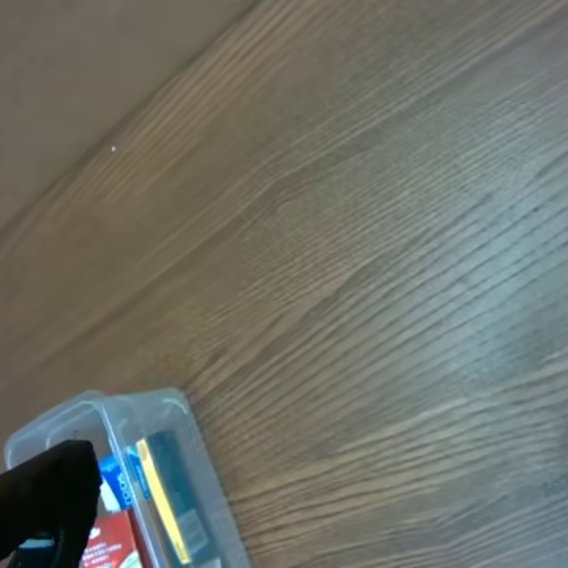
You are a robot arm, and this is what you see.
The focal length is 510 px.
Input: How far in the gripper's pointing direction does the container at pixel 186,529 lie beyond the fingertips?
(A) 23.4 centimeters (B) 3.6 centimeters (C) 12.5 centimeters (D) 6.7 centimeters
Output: A
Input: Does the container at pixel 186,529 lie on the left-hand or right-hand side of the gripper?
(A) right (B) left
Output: B
